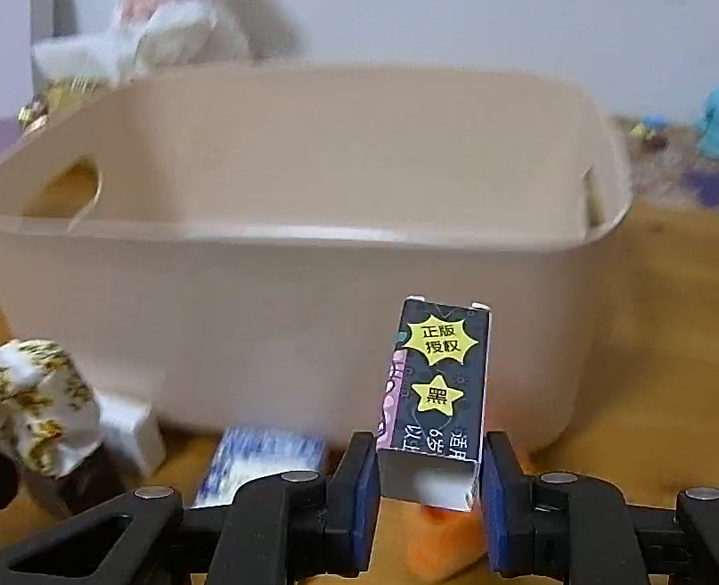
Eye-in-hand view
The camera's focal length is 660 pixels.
Checking: how far is the spot at (297, 497) from the spot at (576, 164) (centimetres)?
=> 29.2
For this photo, is the spot at (6, 468) or the spot at (614, 291) closer to the camera?
=> spot at (6, 468)
farther from camera: the spot at (576, 164) or the spot at (270, 268)?
=> spot at (576, 164)
How far back is the spot at (446, 28) relative to the spot at (698, 169), as seen by the camera (centimetres)?
=> 12.1
how far apart the spot at (446, 28) and the spot at (6, 468)
(Unit: centimetres)
=> 58.3
For this image, determine the depth of the spot at (297, 497). (Unit: centimetres)
=> 9.7
